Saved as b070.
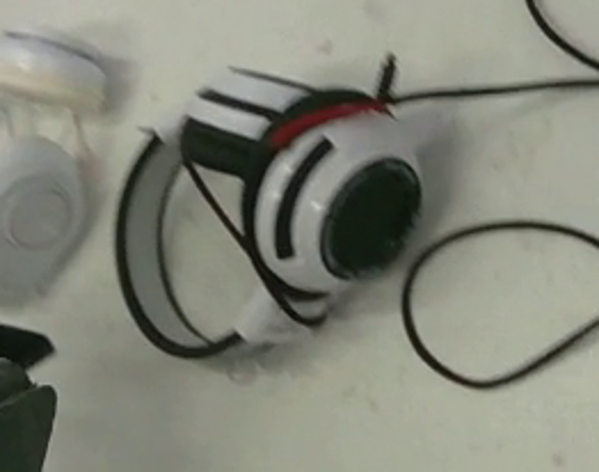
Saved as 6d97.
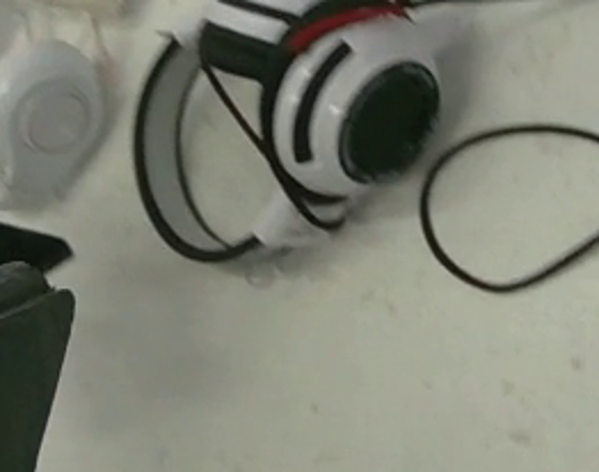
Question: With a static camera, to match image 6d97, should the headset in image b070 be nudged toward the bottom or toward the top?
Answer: Toward the top

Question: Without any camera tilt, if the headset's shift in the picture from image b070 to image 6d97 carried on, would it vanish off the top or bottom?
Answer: Top

